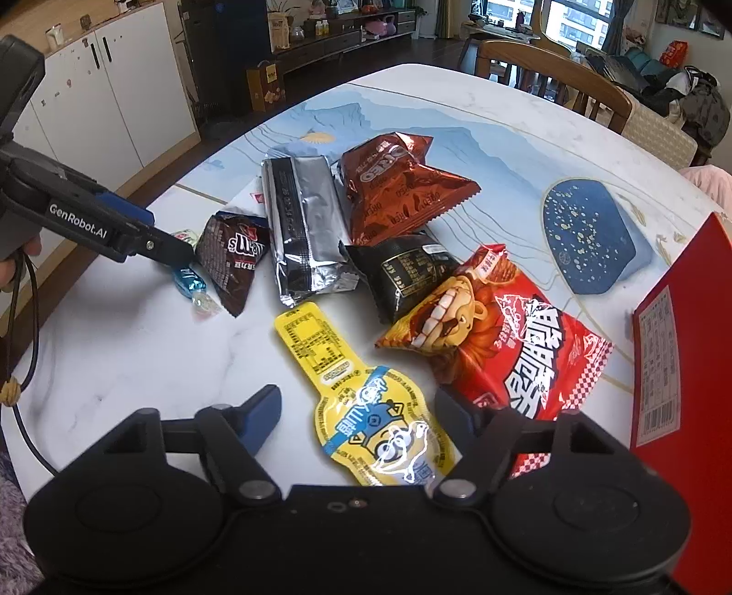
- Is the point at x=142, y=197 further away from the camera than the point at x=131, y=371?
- yes
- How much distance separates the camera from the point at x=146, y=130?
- around 1383 mm
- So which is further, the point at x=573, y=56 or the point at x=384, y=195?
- the point at x=573, y=56
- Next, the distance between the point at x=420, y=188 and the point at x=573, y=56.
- around 4128 mm
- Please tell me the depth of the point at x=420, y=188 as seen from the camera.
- around 195 mm
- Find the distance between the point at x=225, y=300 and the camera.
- around 199 mm
